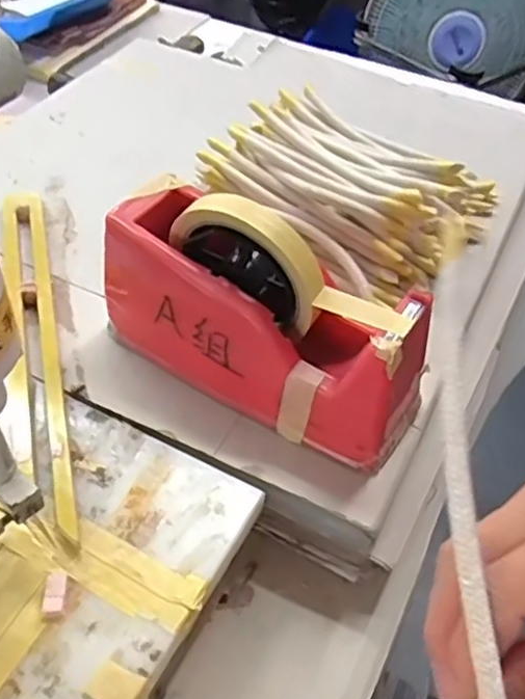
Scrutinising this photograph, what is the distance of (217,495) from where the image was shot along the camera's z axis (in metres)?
0.384

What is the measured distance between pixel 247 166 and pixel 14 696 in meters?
0.395

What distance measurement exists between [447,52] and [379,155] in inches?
45.44

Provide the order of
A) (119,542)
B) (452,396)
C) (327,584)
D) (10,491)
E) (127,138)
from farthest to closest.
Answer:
(127,138) → (327,584) → (119,542) → (10,491) → (452,396)

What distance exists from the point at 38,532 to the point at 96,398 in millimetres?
95

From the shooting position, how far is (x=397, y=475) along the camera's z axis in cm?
39.5

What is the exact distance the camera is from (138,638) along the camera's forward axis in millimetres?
329

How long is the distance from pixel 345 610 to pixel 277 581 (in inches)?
1.77

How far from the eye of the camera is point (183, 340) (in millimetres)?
409

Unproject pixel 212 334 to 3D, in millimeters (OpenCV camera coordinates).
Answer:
(-29, -8, 392)

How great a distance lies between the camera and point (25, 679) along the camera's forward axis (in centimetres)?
31.4

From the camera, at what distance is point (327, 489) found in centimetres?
39.2

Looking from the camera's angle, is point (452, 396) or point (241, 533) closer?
point (452, 396)

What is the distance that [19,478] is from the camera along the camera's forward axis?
327mm

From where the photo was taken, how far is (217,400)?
0.428m

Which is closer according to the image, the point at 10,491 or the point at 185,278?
the point at 10,491

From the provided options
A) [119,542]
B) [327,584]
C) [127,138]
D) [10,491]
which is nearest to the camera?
[10,491]

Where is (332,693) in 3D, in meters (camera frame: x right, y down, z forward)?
(0.040, 0.196, 0.379)

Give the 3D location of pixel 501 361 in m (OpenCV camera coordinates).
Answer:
(0.308, 0.017, 0.881)

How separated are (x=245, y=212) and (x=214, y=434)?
0.136 m

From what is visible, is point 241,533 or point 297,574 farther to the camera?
point 297,574

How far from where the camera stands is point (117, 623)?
1.096ft
